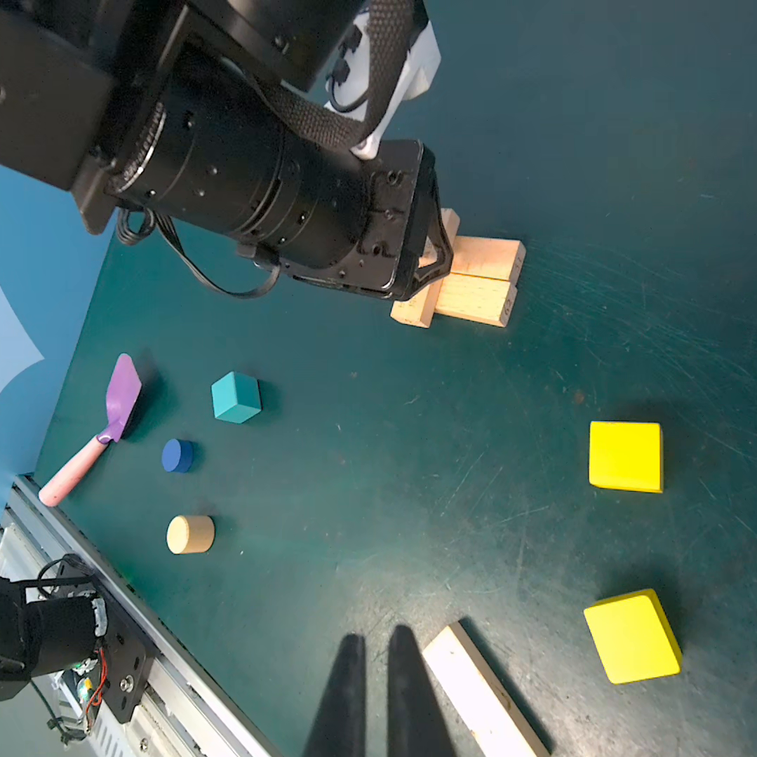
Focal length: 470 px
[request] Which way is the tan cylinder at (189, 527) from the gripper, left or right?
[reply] left
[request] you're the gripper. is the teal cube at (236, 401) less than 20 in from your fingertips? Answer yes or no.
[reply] yes
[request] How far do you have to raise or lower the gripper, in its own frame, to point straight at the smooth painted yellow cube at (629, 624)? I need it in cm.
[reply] 9.8 cm down
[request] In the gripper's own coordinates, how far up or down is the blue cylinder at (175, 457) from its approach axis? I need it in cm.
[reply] 17.5 cm down
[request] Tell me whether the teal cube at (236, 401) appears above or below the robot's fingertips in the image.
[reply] above
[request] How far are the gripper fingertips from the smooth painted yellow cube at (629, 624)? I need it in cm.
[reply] 17.8 cm
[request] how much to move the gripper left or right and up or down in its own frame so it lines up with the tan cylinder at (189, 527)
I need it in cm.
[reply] 14.6 cm left / 19.6 cm down
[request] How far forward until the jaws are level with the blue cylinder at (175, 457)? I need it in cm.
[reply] 32.1 cm
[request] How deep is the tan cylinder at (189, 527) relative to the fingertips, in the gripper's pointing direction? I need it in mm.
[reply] 253 mm
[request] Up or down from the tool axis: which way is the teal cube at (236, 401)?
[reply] down
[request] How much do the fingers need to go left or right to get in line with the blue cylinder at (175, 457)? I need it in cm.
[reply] 17.7 cm left
